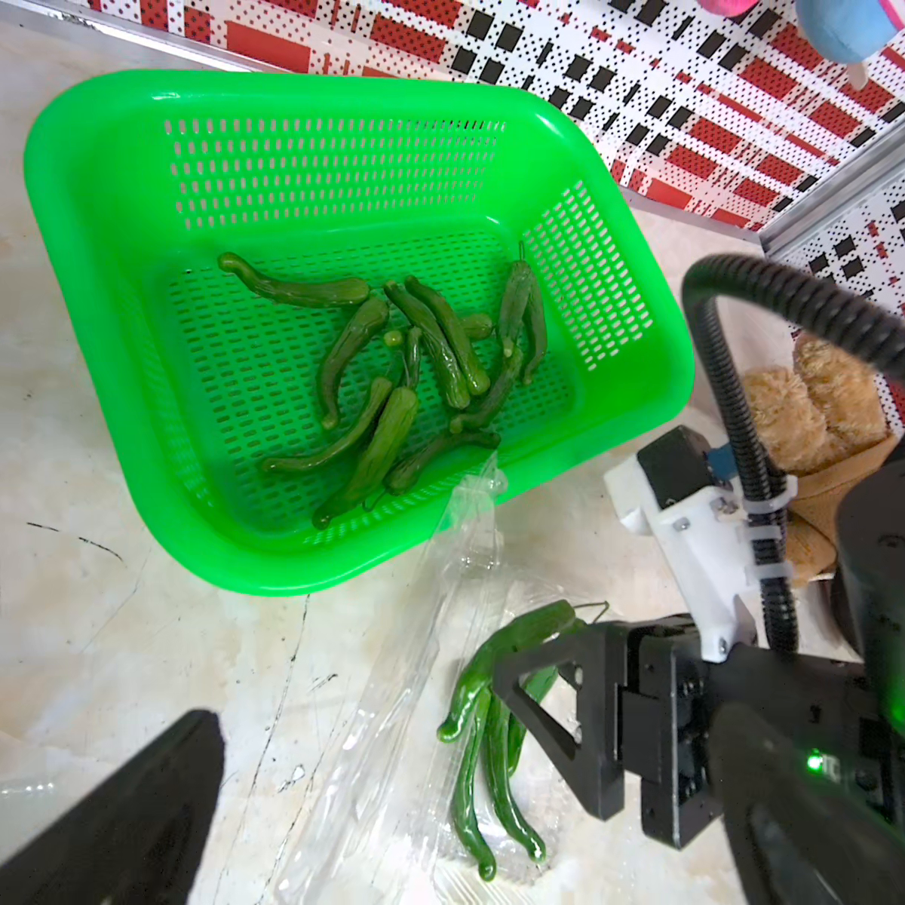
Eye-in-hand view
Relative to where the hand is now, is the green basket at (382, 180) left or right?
left
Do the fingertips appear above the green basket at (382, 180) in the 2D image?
no
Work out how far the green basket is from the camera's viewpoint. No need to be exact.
~385 mm
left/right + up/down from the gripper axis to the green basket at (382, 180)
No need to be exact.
left 61 mm, up 83 mm
